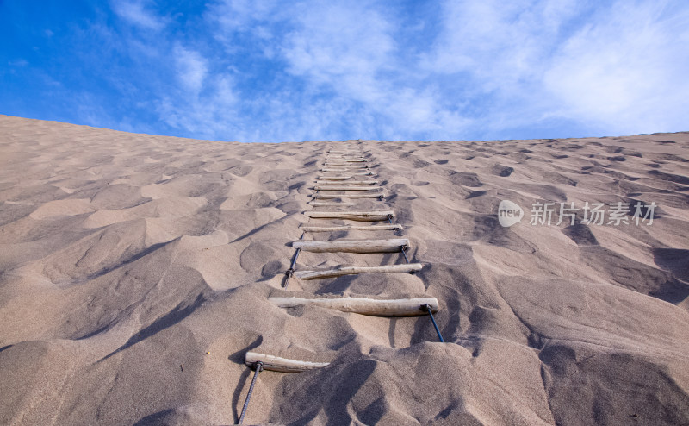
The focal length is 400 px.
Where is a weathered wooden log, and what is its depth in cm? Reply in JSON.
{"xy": [366, 304], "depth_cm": 179.8}
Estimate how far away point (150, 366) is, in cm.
147.8
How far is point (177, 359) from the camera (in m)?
1.502
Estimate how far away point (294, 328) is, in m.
1.666
